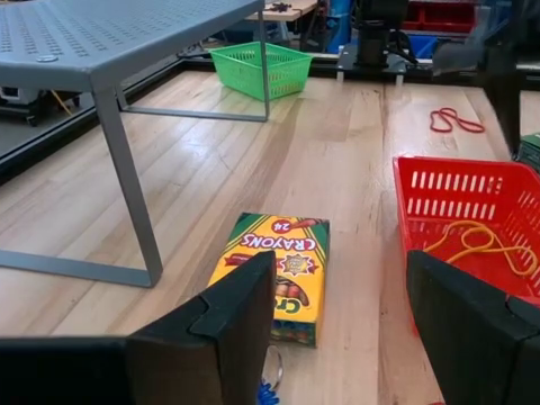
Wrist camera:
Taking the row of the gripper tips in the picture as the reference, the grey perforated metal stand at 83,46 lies above it.
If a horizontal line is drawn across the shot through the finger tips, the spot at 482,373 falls below it.
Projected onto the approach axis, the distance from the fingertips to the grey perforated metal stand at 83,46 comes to 13.7 cm.
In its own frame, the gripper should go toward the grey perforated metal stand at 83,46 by 14.5 cm to the left and 7.1 cm up.
